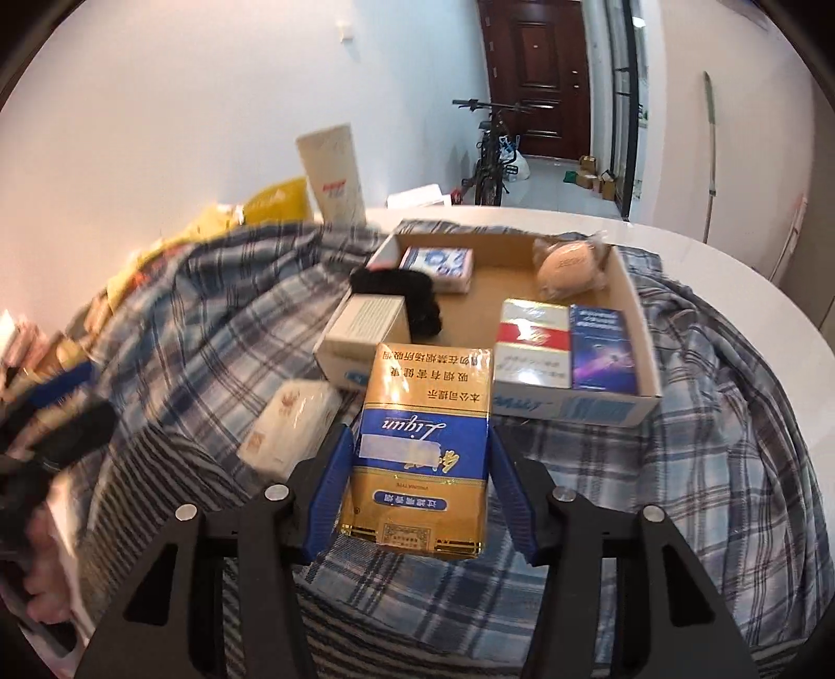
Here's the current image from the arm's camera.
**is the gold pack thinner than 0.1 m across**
Yes

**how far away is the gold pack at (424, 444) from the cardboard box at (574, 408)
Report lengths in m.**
0.126 m

